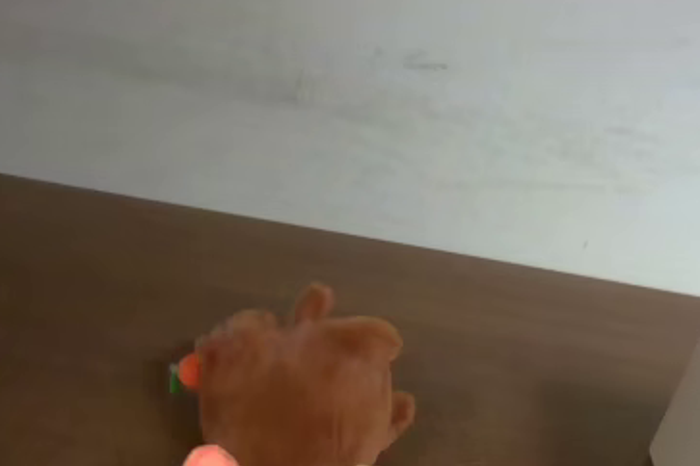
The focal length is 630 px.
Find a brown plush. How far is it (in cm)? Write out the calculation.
Pixel: (305, 413)
Edge pixels: (203, 428), (400, 351)
Span in pixels = sqrt((400 - 203)^2 + (428 - 351)^2) = 212 px
Real span ≈ 10.3 cm
Distance from the camera = focal length * real span / span in pixels = 630 * 10.3 / 212 = 30.6 cm
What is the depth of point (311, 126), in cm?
57.7
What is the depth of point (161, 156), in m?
0.60
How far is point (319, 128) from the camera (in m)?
0.58
